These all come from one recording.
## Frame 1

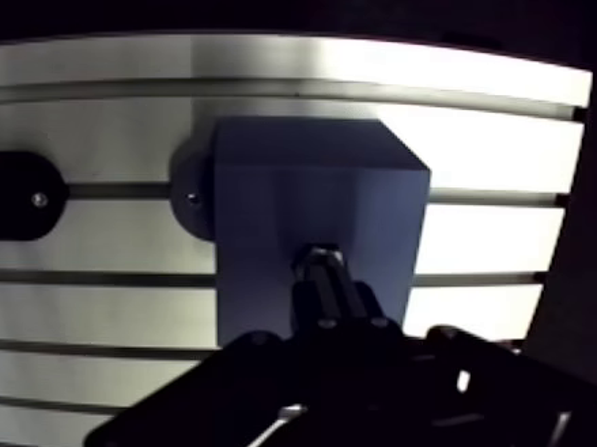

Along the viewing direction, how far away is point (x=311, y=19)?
0.220 metres.

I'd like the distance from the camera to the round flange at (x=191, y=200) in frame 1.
0.235 metres.

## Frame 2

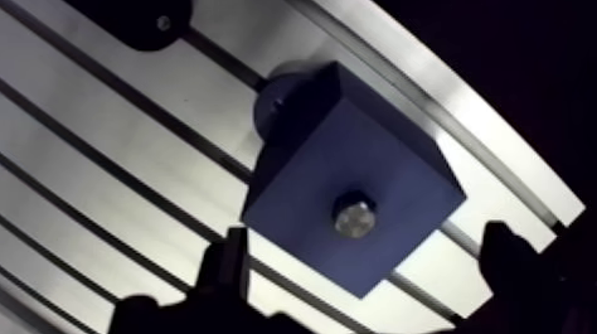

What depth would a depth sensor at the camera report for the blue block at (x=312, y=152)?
0.204 metres.

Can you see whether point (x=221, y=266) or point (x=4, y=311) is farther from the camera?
Point (x=4, y=311).

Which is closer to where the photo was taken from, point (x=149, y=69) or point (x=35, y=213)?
Point (x=149, y=69).

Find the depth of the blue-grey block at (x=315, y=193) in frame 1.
0.175 metres.

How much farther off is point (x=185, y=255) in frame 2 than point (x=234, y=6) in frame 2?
0.069 metres.

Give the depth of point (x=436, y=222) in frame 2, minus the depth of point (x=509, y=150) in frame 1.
-0.038 metres.

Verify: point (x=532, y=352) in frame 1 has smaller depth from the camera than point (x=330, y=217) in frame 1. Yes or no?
No.

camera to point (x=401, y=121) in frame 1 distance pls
0.240 metres.

